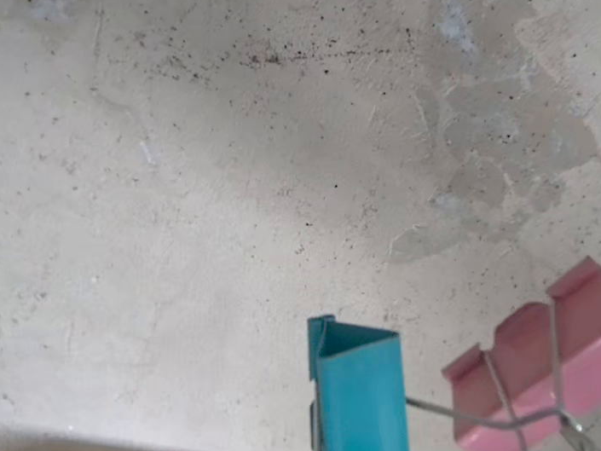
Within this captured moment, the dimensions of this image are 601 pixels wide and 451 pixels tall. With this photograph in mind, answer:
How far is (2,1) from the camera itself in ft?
0.634

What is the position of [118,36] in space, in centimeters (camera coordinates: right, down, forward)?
(-6.4, -6.3, 20.3)

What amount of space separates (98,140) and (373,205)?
10.7 cm

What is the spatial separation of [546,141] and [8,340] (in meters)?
0.230

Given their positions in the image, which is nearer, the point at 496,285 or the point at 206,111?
the point at 206,111

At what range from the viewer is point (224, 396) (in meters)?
0.225

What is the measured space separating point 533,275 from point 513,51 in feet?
0.312

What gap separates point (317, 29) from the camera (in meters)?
0.222

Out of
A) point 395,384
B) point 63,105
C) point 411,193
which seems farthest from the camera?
point 411,193

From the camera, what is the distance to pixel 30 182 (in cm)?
20.1

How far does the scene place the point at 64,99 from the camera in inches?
7.91

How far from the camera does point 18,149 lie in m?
0.199

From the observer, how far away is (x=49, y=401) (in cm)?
20.9

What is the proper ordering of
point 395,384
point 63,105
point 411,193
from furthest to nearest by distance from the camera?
point 411,193
point 63,105
point 395,384

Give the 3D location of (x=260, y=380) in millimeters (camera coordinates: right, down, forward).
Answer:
(-15, 57, 229)

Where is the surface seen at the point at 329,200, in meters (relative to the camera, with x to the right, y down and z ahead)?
(0.012, -0.010, 0.229)

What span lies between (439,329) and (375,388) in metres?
0.140

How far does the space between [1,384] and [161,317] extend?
2.22 inches

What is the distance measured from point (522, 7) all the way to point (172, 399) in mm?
212

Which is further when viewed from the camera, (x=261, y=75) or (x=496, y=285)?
(x=496, y=285)

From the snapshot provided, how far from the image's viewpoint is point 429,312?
246mm

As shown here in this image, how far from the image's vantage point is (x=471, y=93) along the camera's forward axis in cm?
24.3

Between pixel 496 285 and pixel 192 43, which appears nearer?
pixel 192 43
